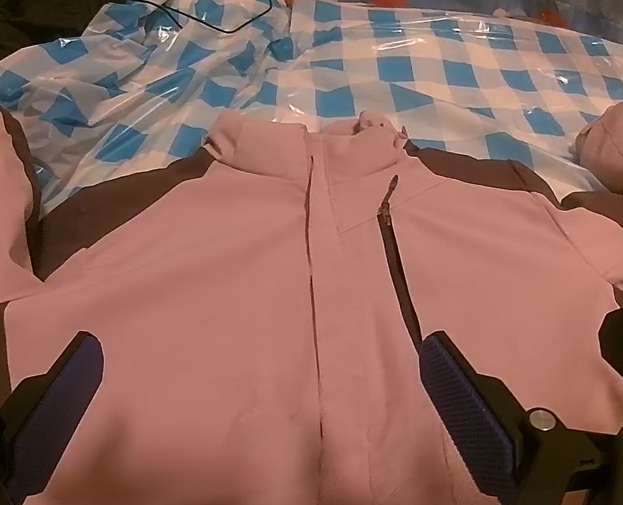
(1) the depth at the point at [394, 225], in centimeters?
Solution: About 31.8 cm
(2) What depth would a depth sensor at the camera report for the point at [55, 15], in centimeters?
Solution: About 39.4 cm
(3) Judging by depth only, is the point at [366, 0] nearer to the viewer than the point at [168, 32]?
Solution: No
(4) Give me the depth of the point at [543, 187]. Answer in centimeters.
Solution: About 35.1 cm
(5) What's the depth to the point at [502, 41], in centimeters?
Solution: About 60.3 cm
(6) Depth estimate for the point at [38, 35], please. Answer in centimeters.
Solution: About 38.9 cm
